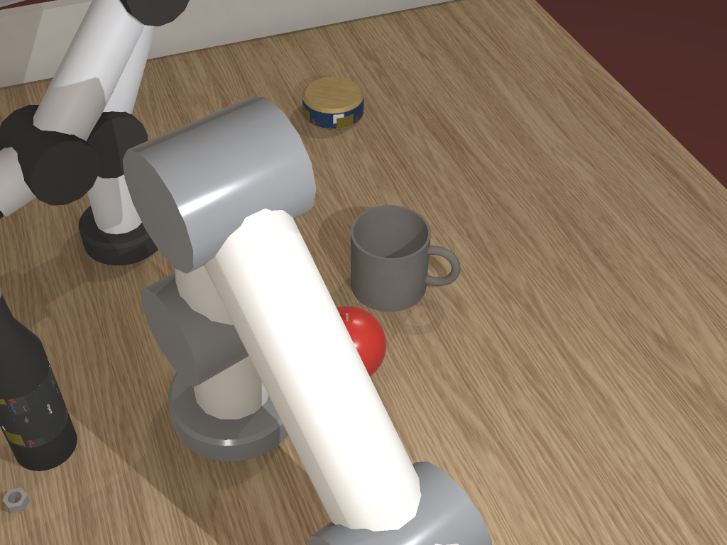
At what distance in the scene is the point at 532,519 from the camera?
84.0cm

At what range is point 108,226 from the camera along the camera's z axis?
1.04 metres

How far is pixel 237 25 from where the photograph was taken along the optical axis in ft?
4.55

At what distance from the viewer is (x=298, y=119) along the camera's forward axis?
126.8cm

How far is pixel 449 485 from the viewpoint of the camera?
0.70m

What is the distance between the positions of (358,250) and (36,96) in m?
0.61

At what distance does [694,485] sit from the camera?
868mm

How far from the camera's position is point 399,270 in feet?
3.19

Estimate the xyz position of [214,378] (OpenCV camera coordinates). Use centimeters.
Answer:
(-13.5, 9.7, 82.8)

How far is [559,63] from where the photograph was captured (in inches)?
54.04

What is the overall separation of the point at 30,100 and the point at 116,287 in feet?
1.35

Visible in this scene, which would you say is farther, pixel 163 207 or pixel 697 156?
pixel 697 156

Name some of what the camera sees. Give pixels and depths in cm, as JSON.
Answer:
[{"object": "can", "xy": [333, 103], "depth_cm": 123.6}, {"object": "mug", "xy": [397, 274], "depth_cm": 97.6}]

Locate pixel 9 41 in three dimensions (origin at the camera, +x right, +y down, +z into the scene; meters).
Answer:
(-0.496, -0.324, 1.274)

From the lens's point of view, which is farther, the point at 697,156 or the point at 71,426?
the point at 697,156

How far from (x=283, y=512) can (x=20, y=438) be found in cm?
25.0

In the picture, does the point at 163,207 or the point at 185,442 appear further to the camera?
the point at 185,442

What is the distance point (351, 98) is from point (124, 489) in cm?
62.3
